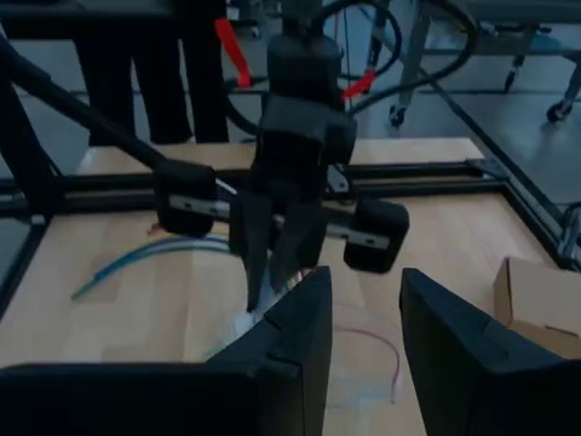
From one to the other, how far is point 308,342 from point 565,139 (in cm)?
282.5

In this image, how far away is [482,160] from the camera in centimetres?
69.7

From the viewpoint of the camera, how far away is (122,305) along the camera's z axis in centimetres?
48.1

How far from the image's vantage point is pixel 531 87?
2855 mm

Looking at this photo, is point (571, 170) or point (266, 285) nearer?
point (266, 285)

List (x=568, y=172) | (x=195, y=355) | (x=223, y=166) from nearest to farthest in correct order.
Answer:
(x=195, y=355), (x=223, y=166), (x=568, y=172)

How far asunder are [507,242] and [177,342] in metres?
0.480

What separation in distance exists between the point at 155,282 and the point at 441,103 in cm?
251.9

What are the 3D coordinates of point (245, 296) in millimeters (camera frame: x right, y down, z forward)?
(-55, 96, 492)

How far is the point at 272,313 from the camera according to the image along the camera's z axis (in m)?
0.079

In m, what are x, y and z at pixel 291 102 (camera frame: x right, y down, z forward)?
(0.001, -0.084, 0.288)

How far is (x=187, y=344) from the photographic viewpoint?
1.455 feet

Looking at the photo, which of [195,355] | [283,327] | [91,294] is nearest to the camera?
[283,327]

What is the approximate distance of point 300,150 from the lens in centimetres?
28.2

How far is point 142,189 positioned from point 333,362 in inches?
15.47

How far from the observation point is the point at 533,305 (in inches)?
16.46

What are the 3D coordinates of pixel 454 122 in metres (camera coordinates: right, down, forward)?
(1.020, -0.591, 2.364)

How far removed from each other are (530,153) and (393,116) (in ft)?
2.668

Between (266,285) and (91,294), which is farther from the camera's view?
(91,294)

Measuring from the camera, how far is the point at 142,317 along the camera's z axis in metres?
0.469

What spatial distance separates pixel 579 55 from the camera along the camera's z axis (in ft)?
7.536

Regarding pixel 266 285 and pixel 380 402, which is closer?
pixel 266 285

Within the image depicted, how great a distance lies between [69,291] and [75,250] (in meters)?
0.071
